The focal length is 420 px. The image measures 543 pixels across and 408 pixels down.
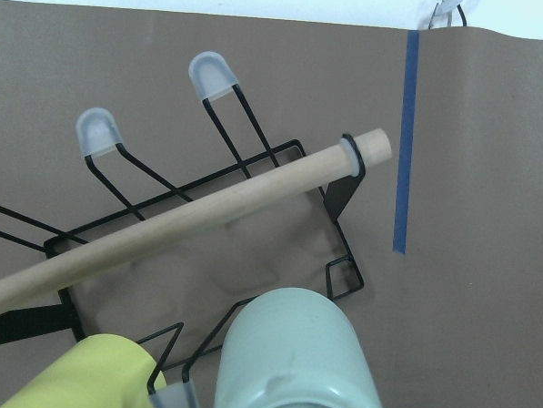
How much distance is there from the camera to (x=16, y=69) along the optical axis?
0.387 m

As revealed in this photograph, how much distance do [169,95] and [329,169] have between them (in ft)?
0.797

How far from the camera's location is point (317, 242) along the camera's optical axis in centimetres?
34.8

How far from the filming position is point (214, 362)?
33.7 centimetres

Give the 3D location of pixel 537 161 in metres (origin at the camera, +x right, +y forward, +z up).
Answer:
(0.220, 0.350, 0.035)

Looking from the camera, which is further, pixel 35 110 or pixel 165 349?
pixel 35 110

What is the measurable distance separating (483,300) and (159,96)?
32.0cm

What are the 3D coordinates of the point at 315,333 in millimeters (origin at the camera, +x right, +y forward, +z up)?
(17, 164, -51)

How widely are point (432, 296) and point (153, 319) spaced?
0.226 meters

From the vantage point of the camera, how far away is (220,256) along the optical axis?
350 mm

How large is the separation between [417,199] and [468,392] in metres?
0.154

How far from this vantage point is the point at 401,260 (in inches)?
13.52

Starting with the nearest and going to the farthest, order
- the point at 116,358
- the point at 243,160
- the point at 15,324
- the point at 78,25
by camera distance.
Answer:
the point at 116,358 < the point at 15,324 < the point at 243,160 < the point at 78,25

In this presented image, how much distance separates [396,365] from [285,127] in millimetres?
214

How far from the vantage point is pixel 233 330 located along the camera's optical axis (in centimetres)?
18.6

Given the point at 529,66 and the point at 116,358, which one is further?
the point at 529,66

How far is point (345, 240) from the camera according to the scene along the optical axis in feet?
1.130

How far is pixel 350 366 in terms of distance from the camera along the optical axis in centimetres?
15.4

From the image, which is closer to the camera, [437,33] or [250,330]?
[250,330]

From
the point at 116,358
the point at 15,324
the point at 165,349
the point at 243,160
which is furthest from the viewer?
the point at 243,160

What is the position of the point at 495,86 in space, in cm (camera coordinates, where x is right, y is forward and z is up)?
(19.0, 36.2, 9.9)

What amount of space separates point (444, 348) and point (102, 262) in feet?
0.895

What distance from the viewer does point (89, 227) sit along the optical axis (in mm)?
357
